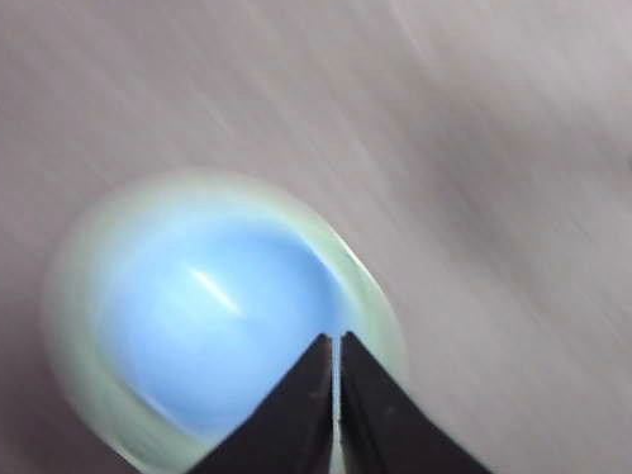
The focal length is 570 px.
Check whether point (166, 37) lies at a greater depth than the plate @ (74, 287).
yes
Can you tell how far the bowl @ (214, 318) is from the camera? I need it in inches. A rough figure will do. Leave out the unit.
15
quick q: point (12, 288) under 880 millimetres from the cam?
yes
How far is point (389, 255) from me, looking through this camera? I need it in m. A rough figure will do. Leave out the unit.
0.45
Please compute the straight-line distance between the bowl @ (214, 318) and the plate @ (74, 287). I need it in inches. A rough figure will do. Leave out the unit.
4
